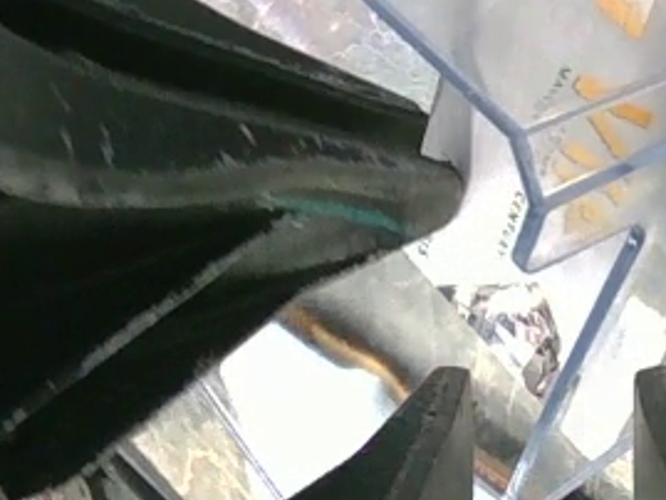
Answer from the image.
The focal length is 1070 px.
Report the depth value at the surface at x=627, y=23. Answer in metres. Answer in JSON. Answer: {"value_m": 0.154}
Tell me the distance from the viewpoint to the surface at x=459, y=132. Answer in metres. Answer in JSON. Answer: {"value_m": 0.198}
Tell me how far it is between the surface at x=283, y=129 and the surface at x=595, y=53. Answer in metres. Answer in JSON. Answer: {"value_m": 0.053}
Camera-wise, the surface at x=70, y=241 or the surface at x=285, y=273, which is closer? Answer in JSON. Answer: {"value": "surface at x=70, y=241"}
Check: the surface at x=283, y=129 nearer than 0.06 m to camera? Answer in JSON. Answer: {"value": false}
